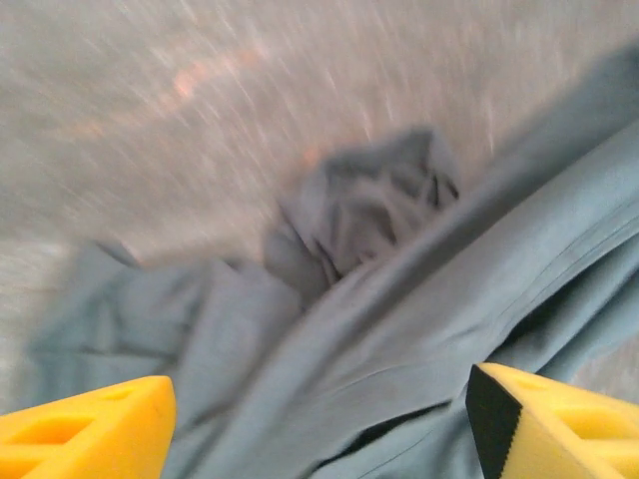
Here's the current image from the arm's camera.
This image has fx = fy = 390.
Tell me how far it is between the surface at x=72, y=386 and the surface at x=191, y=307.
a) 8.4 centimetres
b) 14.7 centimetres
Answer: a)
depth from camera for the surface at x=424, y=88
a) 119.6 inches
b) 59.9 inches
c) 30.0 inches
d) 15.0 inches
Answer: d)
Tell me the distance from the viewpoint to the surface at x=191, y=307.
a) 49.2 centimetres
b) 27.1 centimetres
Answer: b)
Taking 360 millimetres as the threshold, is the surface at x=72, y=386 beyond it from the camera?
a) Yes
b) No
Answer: b)
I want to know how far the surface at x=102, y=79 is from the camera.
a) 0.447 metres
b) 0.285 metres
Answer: b)
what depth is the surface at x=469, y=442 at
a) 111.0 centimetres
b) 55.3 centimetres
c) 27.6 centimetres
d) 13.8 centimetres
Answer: c)
